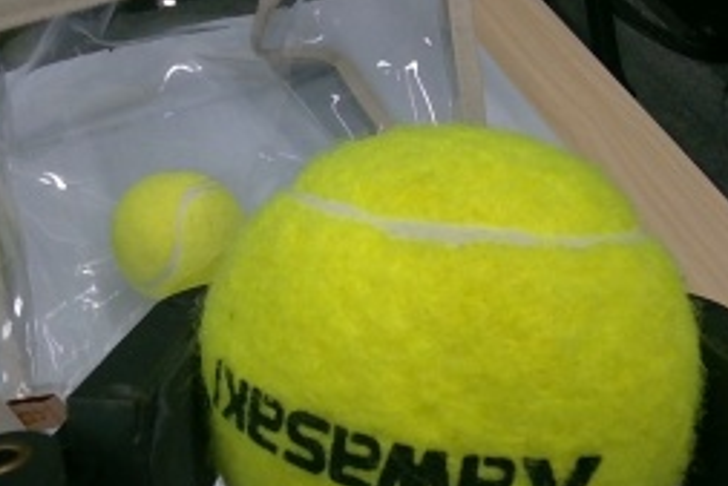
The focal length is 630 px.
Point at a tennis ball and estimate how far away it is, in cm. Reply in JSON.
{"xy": [453, 355], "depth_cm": 6.2}
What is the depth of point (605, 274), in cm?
6.8
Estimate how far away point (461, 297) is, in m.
0.06
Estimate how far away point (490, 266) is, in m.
0.07
